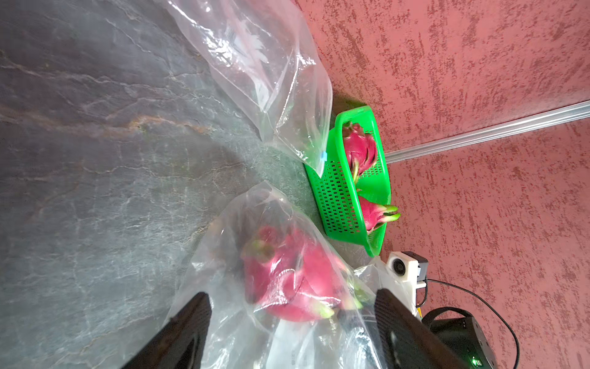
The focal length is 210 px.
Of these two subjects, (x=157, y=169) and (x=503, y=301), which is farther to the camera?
(x=503, y=301)

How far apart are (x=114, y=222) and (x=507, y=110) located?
36.99 inches

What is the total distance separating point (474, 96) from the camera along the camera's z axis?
0.564 metres

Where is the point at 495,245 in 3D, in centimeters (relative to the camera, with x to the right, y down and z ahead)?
(63.4, 18.3, 64.6)

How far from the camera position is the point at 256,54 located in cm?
20.2

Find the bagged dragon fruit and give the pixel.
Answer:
(287, 280)

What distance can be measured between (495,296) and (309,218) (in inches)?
26.22

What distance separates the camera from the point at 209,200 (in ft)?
0.744

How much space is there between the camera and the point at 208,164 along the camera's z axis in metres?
0.235

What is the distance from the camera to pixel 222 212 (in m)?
0.238

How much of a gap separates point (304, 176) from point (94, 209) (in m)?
0.315

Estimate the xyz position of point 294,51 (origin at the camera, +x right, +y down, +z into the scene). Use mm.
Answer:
(2, -145, 244)

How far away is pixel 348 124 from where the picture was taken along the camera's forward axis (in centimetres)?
46.1

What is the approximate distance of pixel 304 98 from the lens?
0.939 ft

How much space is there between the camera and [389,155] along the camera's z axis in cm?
87.2

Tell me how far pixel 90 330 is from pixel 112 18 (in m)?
0.230

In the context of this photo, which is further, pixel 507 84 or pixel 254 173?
pixel 507 84

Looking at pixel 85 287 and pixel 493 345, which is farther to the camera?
pixel 493 345
